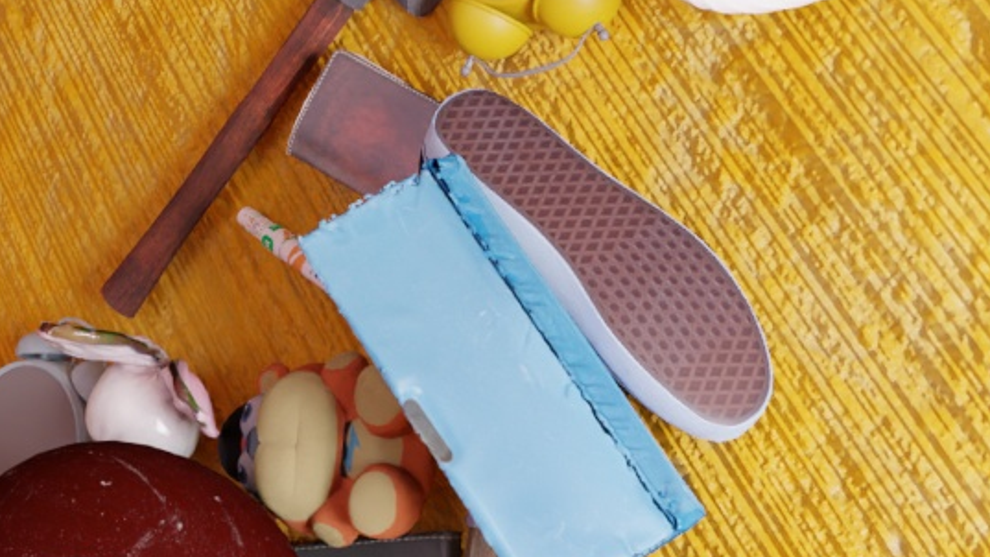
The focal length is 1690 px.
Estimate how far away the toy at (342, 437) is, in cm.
99.1
